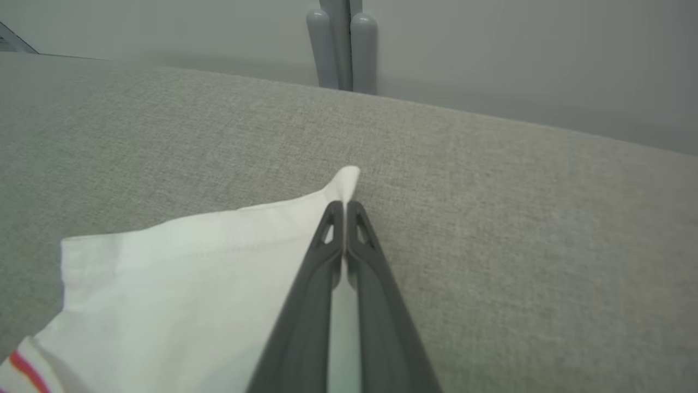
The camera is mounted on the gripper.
(1) Of the point at (616, 84) and the point at (218, 125), which is a longer way from the camera?
Solution: point at (616, 84)
(2) How much farther into the scene does the point at (91, 109) lie than the point at (315, 144)? In inches, please.
Solution: 1
(3) From where this photo was taken, how far away is the point at (590, 189)? In inches, please.
Solution: 5
(4) From where this photo was taken, how far away is the point at (452, 253)? In inches, please.
Solution: 4
